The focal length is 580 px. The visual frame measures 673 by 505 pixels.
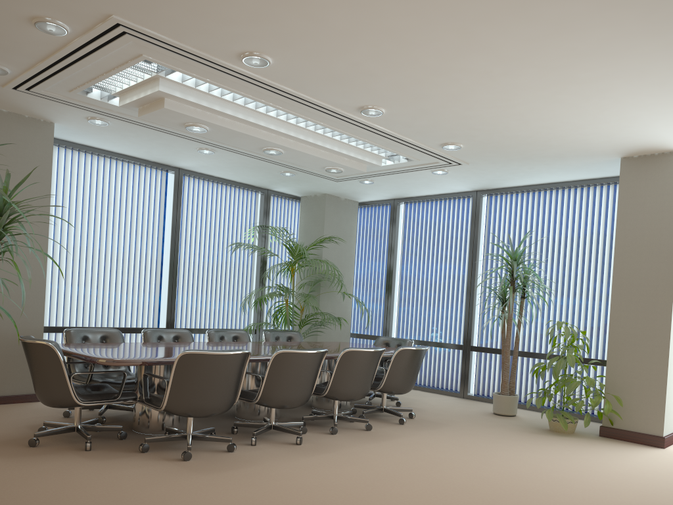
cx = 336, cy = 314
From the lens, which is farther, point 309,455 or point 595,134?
point 595,134

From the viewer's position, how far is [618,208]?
6287 mm

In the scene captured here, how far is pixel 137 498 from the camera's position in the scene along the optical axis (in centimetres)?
356

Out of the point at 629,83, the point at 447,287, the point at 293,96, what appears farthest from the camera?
the point at 447,287

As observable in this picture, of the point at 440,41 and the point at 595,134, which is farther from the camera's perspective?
the point at 595,134

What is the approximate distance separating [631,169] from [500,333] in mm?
2837

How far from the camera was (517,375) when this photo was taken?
8.06 m

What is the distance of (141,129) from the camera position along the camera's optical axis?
6360 millimetres

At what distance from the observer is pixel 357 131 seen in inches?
233

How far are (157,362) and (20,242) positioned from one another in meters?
2.71

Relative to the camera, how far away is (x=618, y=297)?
6.26 meters

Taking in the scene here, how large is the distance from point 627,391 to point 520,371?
75.1 inches

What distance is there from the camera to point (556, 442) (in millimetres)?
5910

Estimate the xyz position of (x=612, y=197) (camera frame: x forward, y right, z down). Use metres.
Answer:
(7.24, 3.44, -1.46)

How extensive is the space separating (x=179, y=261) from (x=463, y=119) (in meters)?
4.73

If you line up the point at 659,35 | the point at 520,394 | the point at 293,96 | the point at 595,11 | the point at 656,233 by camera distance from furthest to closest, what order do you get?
the point at 520,394
the point at 656,233
the point at 293,96
the point at 659,35
the point at 595,11

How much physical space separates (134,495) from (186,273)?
17.2 ft

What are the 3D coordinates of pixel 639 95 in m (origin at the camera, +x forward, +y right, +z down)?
(4.53, 2.36, -1.71)

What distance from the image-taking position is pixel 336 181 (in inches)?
327

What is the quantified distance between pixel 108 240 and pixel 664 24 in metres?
6.49

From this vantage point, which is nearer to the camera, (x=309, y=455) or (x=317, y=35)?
(x=317, y=35)

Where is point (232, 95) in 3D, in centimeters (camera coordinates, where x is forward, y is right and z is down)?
(526, -94, -199)

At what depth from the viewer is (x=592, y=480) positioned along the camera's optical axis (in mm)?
4568
